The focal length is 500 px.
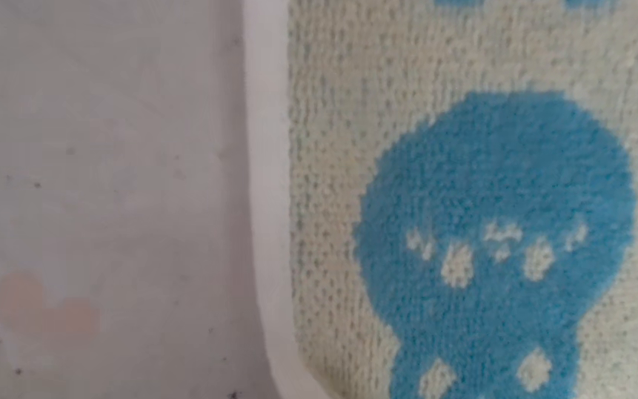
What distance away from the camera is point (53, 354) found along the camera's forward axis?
0.092 metres

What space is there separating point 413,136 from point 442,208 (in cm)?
1.3

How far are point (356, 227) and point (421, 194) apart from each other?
0.042ft

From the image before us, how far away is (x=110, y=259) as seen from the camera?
0.291ft

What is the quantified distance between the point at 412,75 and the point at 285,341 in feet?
0.160

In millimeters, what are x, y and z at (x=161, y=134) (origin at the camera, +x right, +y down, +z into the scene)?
(-25, -10, 85)

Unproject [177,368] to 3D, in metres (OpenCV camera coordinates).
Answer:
(-0.025, 0.029, 0.094)

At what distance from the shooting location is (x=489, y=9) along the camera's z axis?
0.262 ft

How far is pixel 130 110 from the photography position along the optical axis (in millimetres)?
84

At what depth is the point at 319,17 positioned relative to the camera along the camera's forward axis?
3.15 inches

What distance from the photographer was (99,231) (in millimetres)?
88

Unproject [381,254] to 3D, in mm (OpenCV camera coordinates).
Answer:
(12, 9, 88)

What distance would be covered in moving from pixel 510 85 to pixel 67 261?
7.9 centimetres

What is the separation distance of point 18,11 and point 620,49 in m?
0.096

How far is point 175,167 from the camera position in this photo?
0.086m

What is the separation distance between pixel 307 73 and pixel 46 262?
0.170ft

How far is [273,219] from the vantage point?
0.284 ft

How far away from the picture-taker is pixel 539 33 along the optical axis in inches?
3.18
